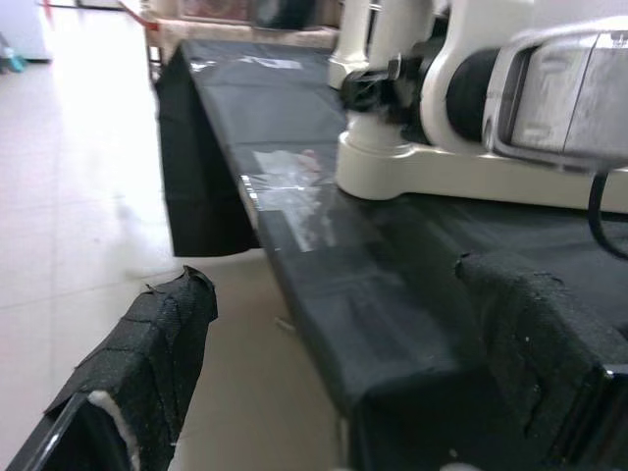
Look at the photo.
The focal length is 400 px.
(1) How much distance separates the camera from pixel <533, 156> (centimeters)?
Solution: Around 16.2cm.
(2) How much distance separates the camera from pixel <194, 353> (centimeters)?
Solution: Around 8.6cm.
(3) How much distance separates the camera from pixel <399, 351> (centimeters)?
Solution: Around 18.7cm.
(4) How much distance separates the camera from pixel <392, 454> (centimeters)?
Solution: Around 16.7cm.
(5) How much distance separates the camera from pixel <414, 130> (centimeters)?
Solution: Around 26.0cm.
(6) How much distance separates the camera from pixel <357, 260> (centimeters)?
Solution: Around 24.5cm.
